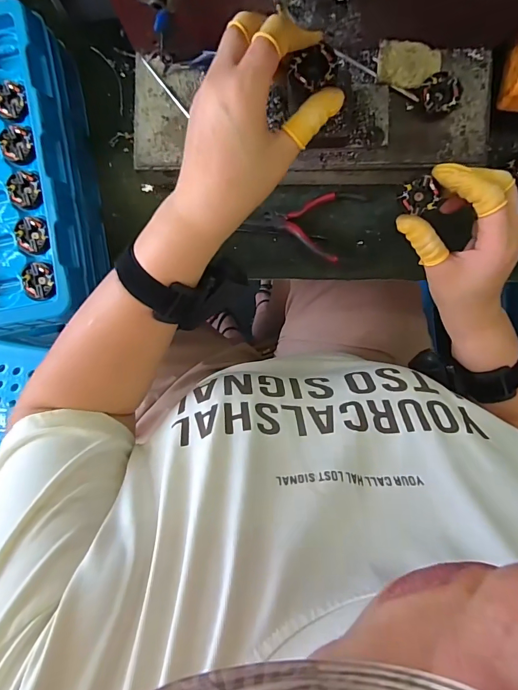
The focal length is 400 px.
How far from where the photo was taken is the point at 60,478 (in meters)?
0.251

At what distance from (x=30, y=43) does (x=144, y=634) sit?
42.9 centimetres

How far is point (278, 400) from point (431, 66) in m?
0.291

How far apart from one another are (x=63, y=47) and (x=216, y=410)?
1.270 ft

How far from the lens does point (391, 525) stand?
23.3 cm

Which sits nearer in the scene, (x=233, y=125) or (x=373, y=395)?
(x=233, y=125)

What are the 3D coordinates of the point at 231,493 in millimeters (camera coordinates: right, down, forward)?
(-16, 86, 234)

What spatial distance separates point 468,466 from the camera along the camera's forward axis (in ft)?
0.872

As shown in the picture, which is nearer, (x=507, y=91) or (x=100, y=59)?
(x=507, y=91)

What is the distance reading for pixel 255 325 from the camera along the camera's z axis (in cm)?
87.5

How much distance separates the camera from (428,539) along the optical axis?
0.228m

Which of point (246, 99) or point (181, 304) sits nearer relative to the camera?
point (246, 99)

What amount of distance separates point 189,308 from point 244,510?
15.1 cm

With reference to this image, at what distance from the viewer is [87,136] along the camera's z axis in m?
0.390

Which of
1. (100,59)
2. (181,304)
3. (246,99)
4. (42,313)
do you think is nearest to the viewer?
(246,99)

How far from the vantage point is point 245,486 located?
238 millimetres

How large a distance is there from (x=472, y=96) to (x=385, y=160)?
0.082 meters

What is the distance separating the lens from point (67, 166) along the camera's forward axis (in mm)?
345

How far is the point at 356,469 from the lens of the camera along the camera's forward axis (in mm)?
259

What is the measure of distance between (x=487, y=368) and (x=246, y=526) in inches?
10.47

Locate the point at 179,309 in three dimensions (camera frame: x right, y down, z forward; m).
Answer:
(-0.059, -0.027, 0.293)

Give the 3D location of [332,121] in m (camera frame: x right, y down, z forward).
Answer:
(0.056, -0.171, 0.296)

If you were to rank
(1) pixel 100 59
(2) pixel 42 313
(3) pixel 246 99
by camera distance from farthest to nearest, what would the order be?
(1) pixel 100 59 → (2) pixel 42 313 → (3) pixel 246 99
